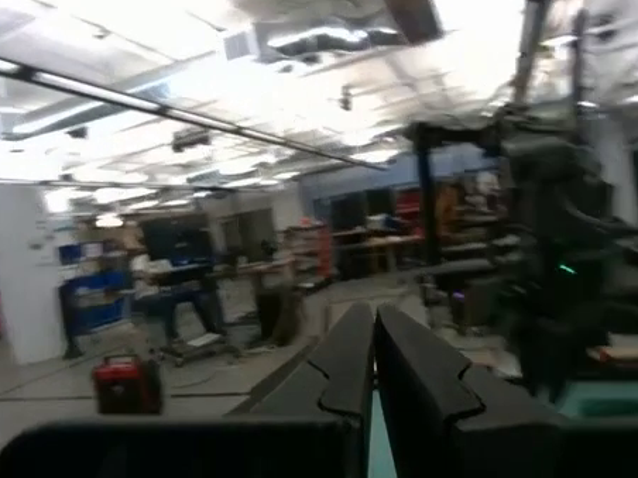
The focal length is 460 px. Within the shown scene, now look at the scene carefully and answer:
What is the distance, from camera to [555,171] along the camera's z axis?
0.46m

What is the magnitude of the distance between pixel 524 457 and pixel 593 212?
17.09 inches

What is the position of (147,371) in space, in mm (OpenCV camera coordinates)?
(-1105, 857, 2968)

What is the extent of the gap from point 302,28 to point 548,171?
11.197ft

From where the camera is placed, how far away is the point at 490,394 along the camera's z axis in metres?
0.06

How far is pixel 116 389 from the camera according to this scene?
116.55 inches

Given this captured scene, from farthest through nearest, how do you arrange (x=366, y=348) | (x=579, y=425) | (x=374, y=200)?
(x=374, y=200)
(x=366, y=348)
(x=579, y=425)

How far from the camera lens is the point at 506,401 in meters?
0.06

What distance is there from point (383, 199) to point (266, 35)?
2.13m

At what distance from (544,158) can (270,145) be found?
4.69 m

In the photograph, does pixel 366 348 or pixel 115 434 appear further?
pixel 366 348

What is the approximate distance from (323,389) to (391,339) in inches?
0.99

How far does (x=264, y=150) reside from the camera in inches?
197.15

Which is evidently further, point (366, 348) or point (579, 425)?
point (366, 348)

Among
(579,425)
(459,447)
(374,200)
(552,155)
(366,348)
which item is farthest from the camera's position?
(374,200)

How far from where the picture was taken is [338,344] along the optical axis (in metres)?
0.08

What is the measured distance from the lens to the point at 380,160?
5.04 meters

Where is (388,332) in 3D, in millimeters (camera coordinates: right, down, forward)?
(14, 18, 88)

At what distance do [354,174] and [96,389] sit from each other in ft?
10.70

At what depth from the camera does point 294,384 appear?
0.07 meters

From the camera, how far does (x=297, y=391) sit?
6.5cm

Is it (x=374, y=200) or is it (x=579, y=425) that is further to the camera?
(x=374, y=200)

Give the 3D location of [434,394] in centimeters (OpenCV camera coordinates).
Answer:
(1.6, 2.2, 6.4)
